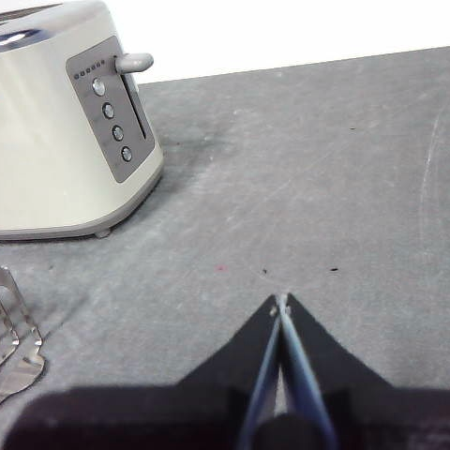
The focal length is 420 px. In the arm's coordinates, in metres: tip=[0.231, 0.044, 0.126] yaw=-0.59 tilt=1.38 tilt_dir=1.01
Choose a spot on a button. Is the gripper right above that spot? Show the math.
Button: pixel (98, 86)
Spot straight below the gripper: below the picture
Error right in the picture ≈ -0.152 m
Error up in the picture ≈ 0.269 m
Picture right, in the arm's axes = (cos(yaw), sin(yaw)) = (cos(-0.59), sin(-0.59)) = (0.831, -0.556)
Picture up, in the arm's axes = (-sin(yaw), cos(yaw)) = (0.556, 0.831)
Move = error right × picture right + error up × picture up = -0.152 × (0.831, -0.556) + 0.269 × (0.556, 0.831) = (0.023, 0.308) m
New position = tip + move = (0.231, 0.044) + (0.023, 0.308) = (0.254, 0.352) m
Length of the move = √(0.023² + 0.308²) = 0.309 m
Lined up (within 0.02 m)? 0.309 ≥ 0.02, so no
